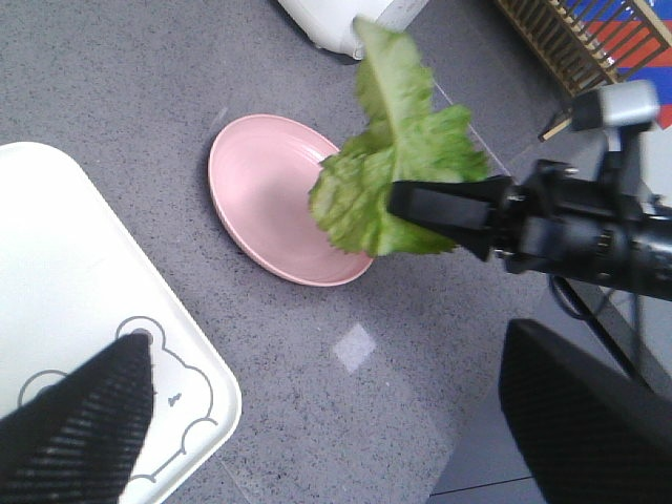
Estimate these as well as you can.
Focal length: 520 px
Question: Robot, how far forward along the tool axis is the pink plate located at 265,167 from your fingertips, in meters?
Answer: The pink plate located at 265,167 lies ahead of the gripper tips, along the gripper axis, by 0.426 meters.

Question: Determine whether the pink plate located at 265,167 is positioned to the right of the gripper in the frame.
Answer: no

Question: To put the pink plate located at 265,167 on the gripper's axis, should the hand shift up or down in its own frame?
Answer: For pointing at the pink plate located at 265,167, the required vertical shift in gripper coordinates is down.

